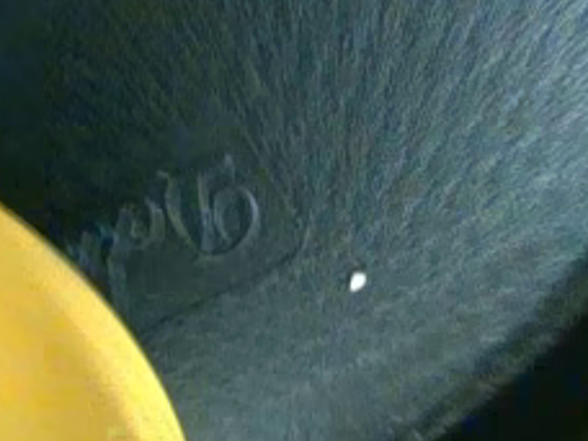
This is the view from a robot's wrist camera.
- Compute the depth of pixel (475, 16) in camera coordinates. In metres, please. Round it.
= 0.12
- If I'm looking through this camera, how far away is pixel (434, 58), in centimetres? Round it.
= 12
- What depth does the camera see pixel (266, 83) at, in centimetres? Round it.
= 12
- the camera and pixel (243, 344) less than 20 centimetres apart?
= Yes
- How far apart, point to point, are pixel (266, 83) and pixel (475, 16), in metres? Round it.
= 0.03
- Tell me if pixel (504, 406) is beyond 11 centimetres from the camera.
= Yes
